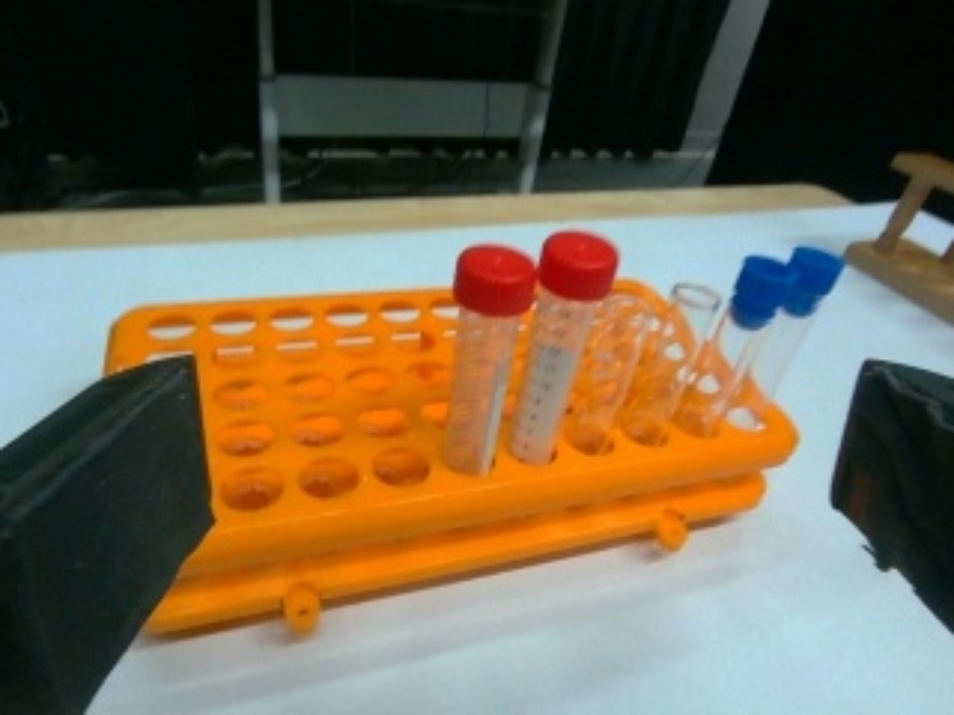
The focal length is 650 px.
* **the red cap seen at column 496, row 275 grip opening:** 21 mm.
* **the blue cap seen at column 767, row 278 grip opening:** 14 mm.
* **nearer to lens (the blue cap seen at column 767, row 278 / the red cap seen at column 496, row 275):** The red cap.
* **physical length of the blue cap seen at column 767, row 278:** 23 mm.
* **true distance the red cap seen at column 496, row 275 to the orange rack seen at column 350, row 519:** 83 mm.
